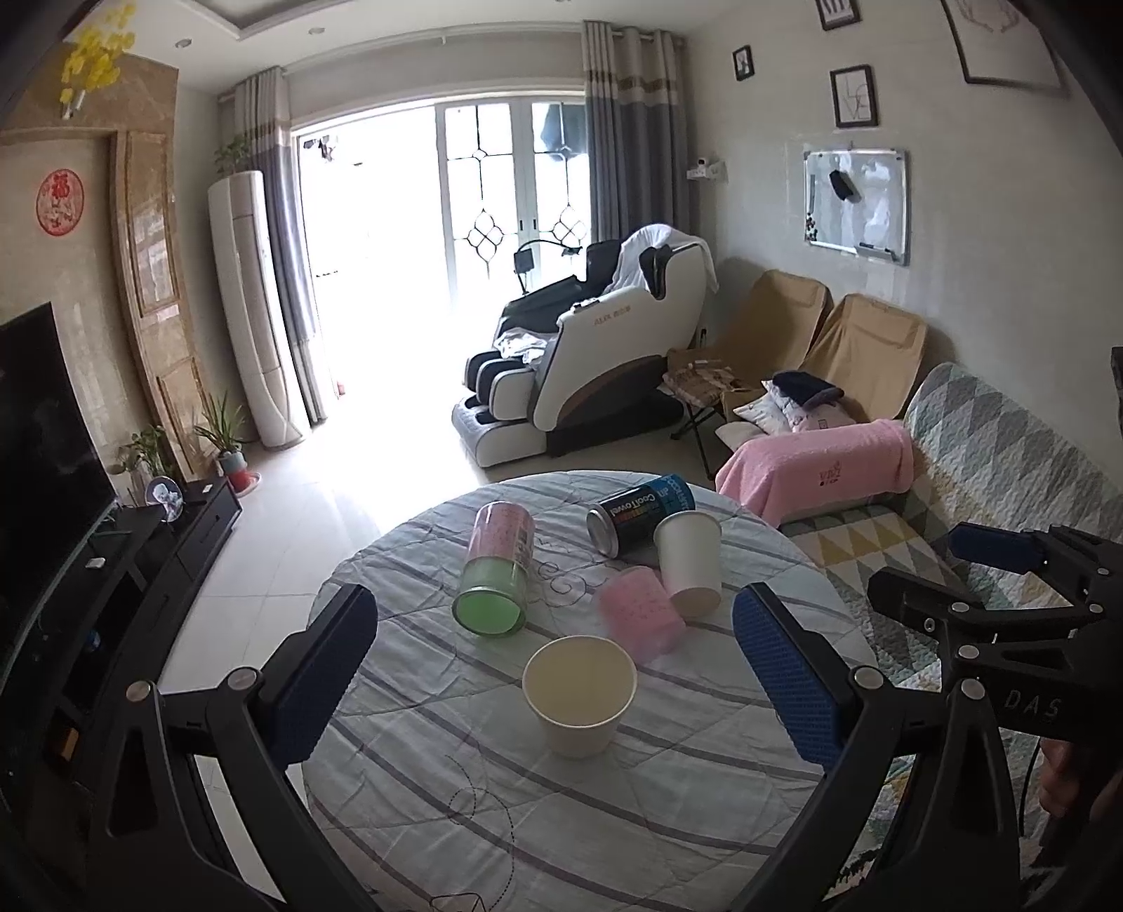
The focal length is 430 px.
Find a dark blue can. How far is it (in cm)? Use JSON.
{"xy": [622, 524], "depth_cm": 42.5}
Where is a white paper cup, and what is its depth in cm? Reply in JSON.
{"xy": [579, 682], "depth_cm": 25.3}
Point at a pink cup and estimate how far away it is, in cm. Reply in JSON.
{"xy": [641, 619], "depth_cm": 32.5}
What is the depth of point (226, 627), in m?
1.103
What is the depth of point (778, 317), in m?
1.689
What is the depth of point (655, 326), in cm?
185.8
